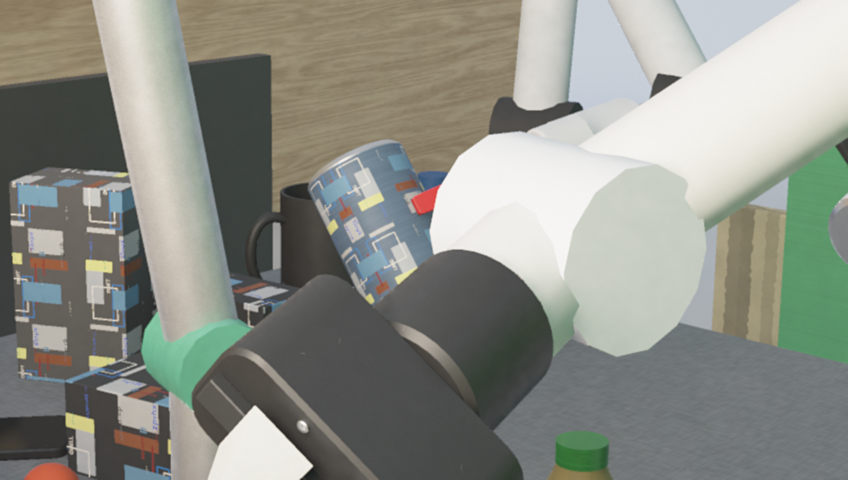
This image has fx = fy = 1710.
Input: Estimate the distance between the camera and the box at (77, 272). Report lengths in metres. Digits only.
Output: 1.35
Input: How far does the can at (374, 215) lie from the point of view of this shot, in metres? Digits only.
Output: 1.17
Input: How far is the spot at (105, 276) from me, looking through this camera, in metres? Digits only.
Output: 1.35
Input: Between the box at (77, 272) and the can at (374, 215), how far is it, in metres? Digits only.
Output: 0.30
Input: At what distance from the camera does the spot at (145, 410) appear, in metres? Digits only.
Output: 1.15
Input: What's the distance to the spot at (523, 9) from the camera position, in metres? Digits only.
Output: 1.49
